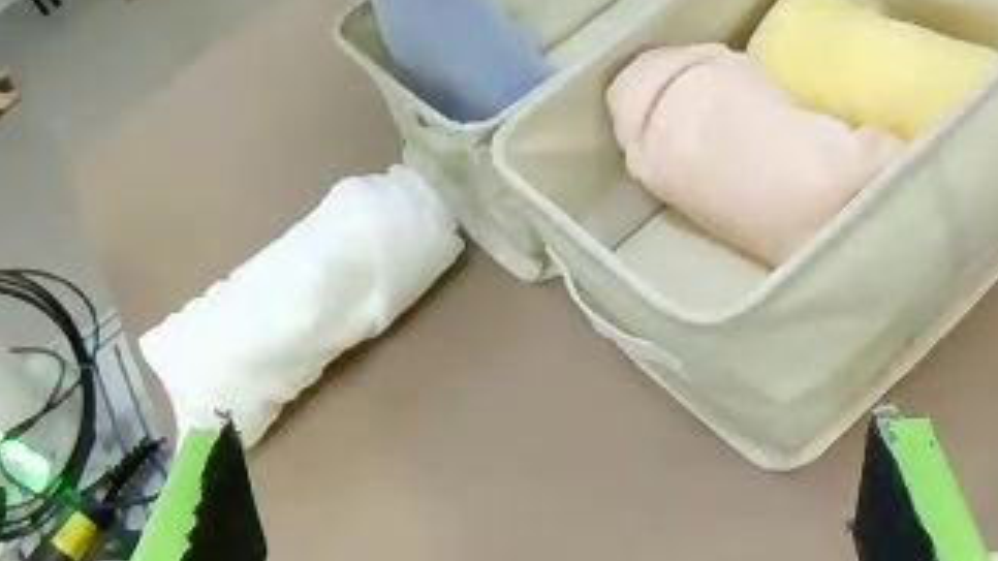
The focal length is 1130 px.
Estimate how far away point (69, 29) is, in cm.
385.6
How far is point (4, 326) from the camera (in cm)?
259.7
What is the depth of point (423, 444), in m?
0.673
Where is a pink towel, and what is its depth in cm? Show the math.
Position in the image: (714, 137)
Opposite edges: (697, 223), (773, 84)
Apparent size = √((773 - 697)² + (223 - 84)²) = 158 px
Physical size ≈ 9.3 cm
Distance = focal length × physical size / apparent size = 1130 × 9.3 / 158 = 66.5 cm
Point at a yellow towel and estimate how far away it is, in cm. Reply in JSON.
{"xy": [860, 66], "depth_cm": 63.8}
